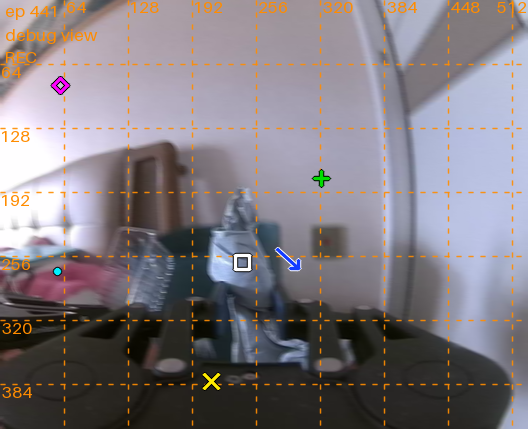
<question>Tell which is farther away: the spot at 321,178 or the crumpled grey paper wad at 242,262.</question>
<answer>The spot at 321,178</answer>
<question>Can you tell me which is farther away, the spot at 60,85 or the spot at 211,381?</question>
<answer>The spot at 60,85</answer>
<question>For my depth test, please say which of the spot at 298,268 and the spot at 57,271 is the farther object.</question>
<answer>The spot at 298,268</answer>
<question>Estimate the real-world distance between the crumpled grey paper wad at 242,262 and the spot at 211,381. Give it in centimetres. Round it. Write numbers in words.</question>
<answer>Eight centimetres</answer>
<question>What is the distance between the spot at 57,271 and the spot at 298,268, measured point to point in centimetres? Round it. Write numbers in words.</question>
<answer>Sixty-five centimetres</answer>
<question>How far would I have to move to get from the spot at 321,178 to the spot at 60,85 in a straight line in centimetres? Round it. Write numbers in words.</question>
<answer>One hundred twenty centimetres</answer>
